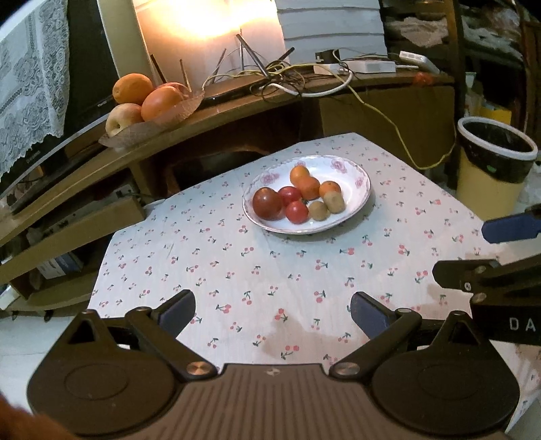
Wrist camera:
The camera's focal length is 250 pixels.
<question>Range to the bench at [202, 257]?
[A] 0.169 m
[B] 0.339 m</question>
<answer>[B] 0.339 m</answer>
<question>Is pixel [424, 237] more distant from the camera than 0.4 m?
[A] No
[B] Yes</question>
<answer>[A] No</answer>
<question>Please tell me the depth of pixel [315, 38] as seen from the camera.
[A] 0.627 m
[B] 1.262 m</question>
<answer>[A] 0.627 m</answer>
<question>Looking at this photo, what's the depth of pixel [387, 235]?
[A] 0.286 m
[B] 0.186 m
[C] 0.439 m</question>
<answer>[A] 0.286 m</answer>
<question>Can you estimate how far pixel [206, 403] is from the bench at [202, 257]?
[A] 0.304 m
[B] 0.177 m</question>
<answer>[A] 0.304 m</answer>
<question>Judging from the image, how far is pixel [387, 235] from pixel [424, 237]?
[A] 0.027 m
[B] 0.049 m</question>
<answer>[B] 0.049 m</answer>
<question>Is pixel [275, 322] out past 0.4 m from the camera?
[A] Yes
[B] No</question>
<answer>[B] No</answer>
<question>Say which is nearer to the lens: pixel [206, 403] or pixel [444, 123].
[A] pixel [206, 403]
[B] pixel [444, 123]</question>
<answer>[A] pixel [206, 403]</answer>
